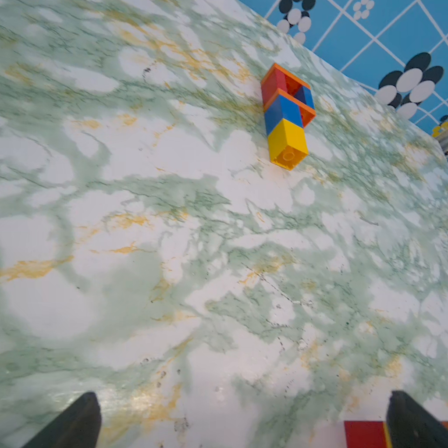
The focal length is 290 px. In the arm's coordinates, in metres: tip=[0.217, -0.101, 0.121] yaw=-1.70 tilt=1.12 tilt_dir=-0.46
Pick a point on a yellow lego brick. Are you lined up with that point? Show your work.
Yellow lego brick: pixel (286, 138)
Where the gripper would land if lowered vertically: (135, 419)
Error right in the picture ≈ 0.112 m
Error up in the picture ≈ 0.261 m
Picture right, in the arm's axes = (cos(yaw), sin(yaw)) = (cos(-1.70), sin(-1.70)) = (-0.129, -0.992)
Picture up, in the arm's axes = (-sin(yaw), cos(yaw)) = (0.992, -0.129)
Move = error right × picture right + error up × picture up = 0.112 × (-0.129, -0.992) + 0.261 × (0.992, -0.129) = (0.244, -0.145) m
New position = tip + move = (0.217, -0.101) + (0.244, -0.145) = (0.461, -0.246) m
Distance to move = √(0.244² + (-0.145)²) = 0.284 m
Lined up (within 0.02 m)? 0.284 ≥ 0.02, so no
